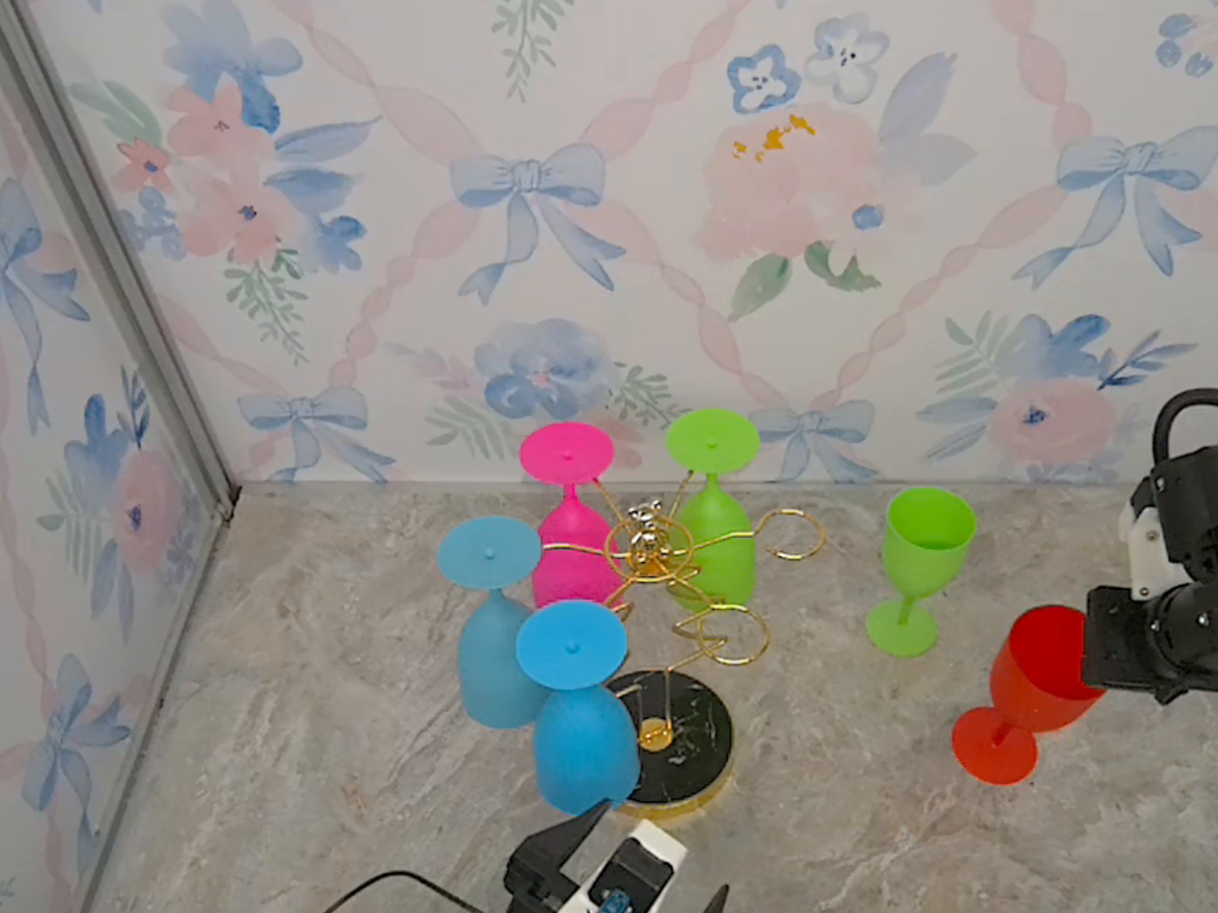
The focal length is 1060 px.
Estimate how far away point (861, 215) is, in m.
1.014
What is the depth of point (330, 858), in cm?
94.7
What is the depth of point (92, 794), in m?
1.008
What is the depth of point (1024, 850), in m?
0.956
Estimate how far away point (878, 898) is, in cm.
92.6
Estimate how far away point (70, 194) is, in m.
0.940
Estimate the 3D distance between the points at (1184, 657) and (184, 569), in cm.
103.5
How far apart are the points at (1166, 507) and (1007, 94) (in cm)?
47.7
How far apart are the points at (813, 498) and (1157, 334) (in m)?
0.399
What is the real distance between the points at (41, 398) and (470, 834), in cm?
53.9
